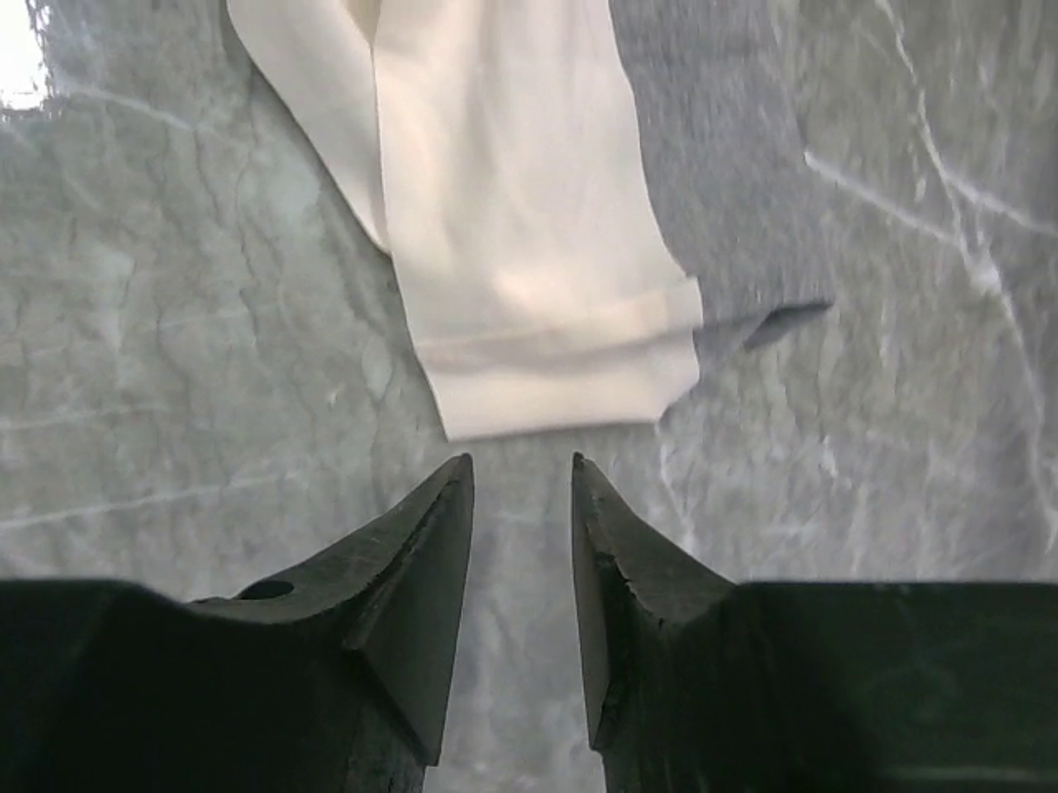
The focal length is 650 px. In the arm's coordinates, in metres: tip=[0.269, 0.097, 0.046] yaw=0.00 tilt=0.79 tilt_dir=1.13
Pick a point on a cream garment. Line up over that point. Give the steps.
Cream garment: at (552, 306)
Going straight down, the gripper lands at: (473, 437)
Gap right in the picture ≈ 0.014 m
Gap up in the picture ≈ 0.037 m
Picture right, in the arm's axes = (cos(yaw), sin(yaw)) = (cos(0.00), sin(0.00)) = (1.000, 0.000)
Picture up, in the arm's axes = (-sin(yaw), cos(yaw)) = (0.000, 1.000)
Move = gap right · picture right + gap up · picture up = 0.014 · (1.000, 0.000) + 0.037 · (0.000, 1.000) = (0.014, 0.037) m
Goal = tip + move = (0.269, 0.097) + (0.014, 0.037) = (0.283, 0.134) m
Length of the move = √(0.014² + 0.037²) = 0.040 m
Lined up already (within 0.02 m)? 0.040 ≥ 0.02, so no
